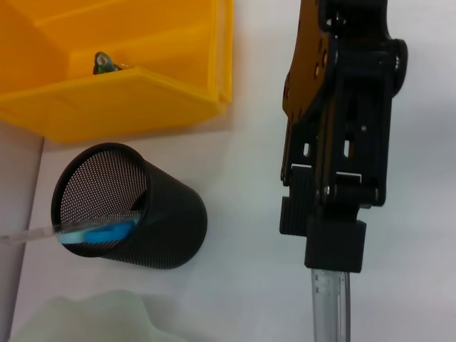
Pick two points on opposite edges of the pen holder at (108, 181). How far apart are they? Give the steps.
Real size ≈ 12.6 cm
Opposite edges: (54, 192), (206, 217)
Size in pixels = √((206 - 54)² + (217 - 192)²) = 154 px
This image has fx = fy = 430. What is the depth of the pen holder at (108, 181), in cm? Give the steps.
Depth = focal length × real size / size in pixels = 430 × 12.6 / 154 = 35.2 cm
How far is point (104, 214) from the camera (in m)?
0.37
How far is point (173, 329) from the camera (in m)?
0.37
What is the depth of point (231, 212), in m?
0.38
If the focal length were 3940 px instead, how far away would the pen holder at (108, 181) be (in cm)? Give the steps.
Depth = focal length × real size / size in pixels = 3940 × 12.6 / 154 = 322.4 cm
